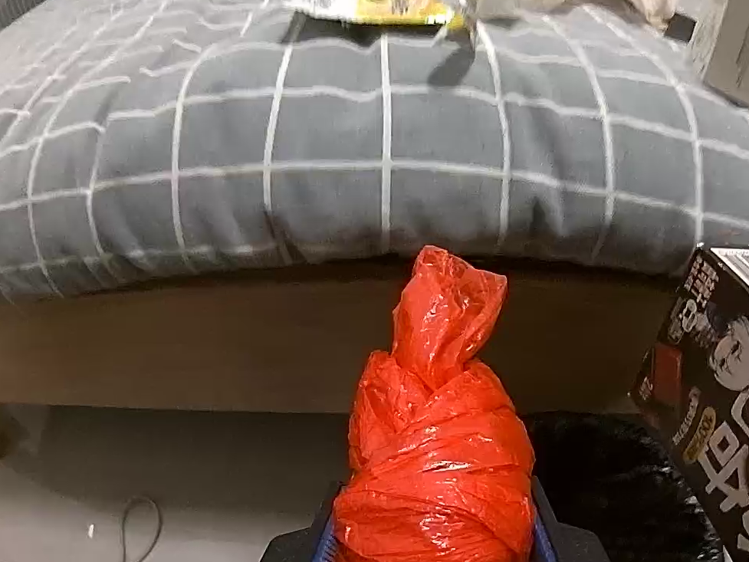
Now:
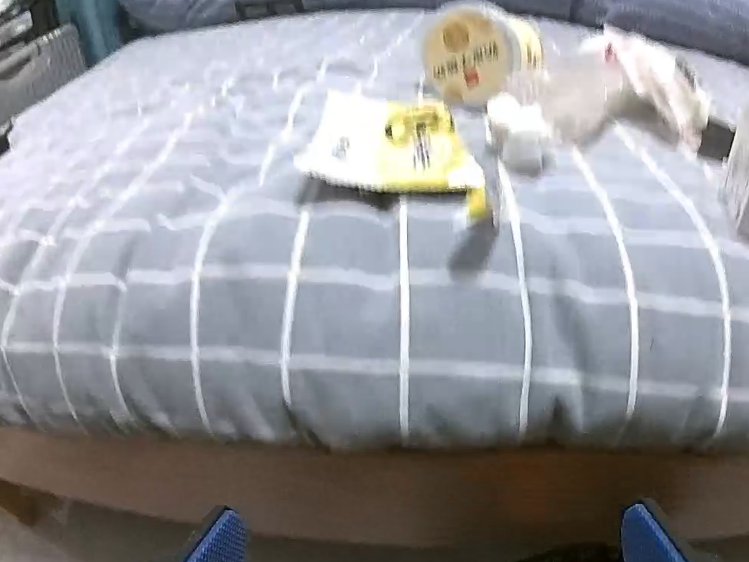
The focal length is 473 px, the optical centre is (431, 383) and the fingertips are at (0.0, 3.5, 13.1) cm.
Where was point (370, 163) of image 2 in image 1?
[351, 8]
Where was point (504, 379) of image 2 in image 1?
[484, 177]
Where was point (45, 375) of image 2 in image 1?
[17, 232]
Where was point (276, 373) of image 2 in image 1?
[257, 180]
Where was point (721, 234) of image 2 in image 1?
[686, 81]
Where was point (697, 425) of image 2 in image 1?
[674, 242]
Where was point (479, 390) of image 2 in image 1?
[460, 187]
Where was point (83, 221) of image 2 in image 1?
[60, 89]
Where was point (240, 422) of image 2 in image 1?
[218, 241]
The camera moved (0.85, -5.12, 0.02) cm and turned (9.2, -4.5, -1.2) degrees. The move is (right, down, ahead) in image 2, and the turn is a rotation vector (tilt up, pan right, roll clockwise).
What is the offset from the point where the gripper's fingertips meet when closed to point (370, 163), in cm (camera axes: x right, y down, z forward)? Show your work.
Same point in image 1: (351, 8)
Lens distortion: too large to triangulate
Estimated depth ≈ 21.5 cm
Right of the camera ≈ -3.0 cm
Down from the camera ≈ -10.9 cm
Offset = (right, down, depth) - fingertips = (-3.0, -10.9, 21.5) - (0.0, 3.5, 13.1) = (-3.0, -14.4, 8.4) cm
Would closing now pinch that exact spot? no
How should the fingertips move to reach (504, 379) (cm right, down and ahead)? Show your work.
Same point in image 1: (484, 177)
Lens distortion: too large to triangulate
Estimated depth ≈ 18.5 cm
Right of the camera = (x - centre x) × depth / focal length = (504 - 431) × 18.5 / 473 = 2.9 cm
Down from the camera = (y - centre y) × depth / focal length = (379 - 383) × 18.5 / 473 = -0.2 cm
Offset = (right, down, depth) - fingertips = (2.9, -0.2, 18.5) - (0.0, 3.5, 13.1) = (2.9, -3.7, 5.4) cm
Would closing now pinch that exact spot? no
